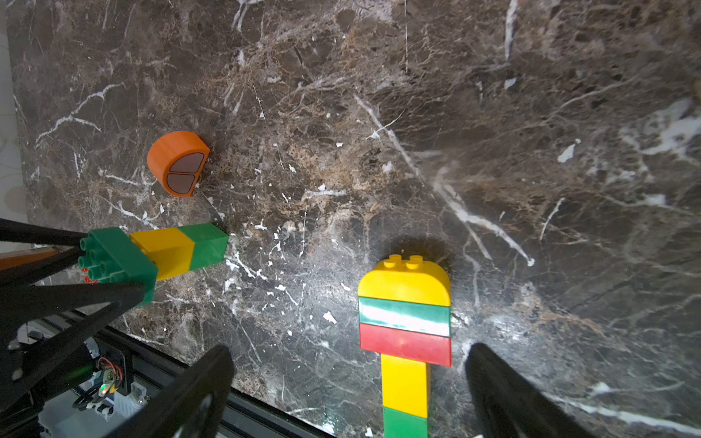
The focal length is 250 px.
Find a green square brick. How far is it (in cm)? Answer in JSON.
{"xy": [210, 239], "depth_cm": 25.3}
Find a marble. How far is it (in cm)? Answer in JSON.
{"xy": [483, 135], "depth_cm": 16.8}
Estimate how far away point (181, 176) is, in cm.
26.6
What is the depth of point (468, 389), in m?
0.187
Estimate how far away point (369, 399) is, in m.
0.222
